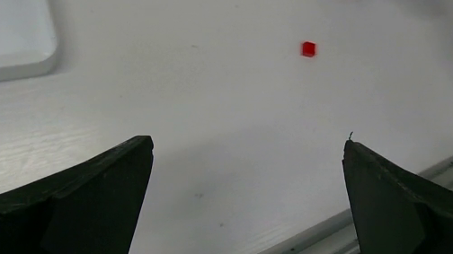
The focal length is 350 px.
> If you covered the half of the photo that doesn't show the white tray at pixel (14, 41), which half would stay visible, right or left?
left
> To approach the tiny red brick at pixel (308, 48) from its side facing toward the gripper, should you come in from the right or left, in the camera's view?
left
